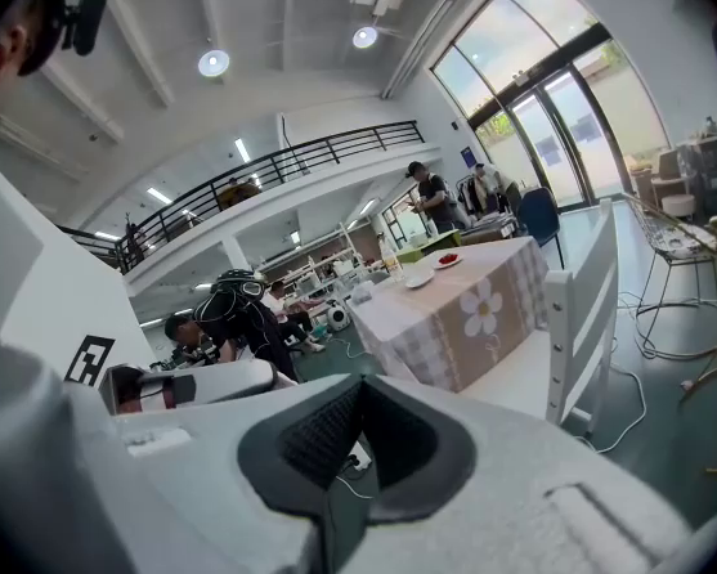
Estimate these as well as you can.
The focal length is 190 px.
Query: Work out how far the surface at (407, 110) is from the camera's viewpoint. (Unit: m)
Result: 4.05 metres.
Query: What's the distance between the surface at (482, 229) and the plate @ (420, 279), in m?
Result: 3.26 metres.
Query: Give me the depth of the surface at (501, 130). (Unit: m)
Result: 2.71 metres.
